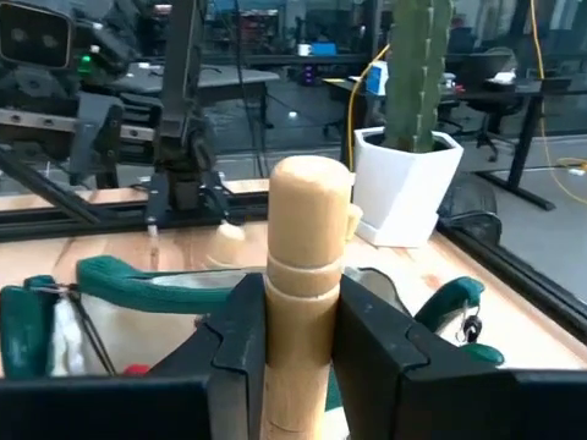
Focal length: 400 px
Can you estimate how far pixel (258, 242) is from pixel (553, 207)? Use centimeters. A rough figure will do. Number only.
297
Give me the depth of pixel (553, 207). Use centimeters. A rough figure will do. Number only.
288
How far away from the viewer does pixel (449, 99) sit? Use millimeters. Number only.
2388
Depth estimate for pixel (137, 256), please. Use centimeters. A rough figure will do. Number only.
51
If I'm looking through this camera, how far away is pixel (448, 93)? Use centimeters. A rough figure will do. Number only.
237
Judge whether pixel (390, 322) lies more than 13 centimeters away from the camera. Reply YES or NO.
NO
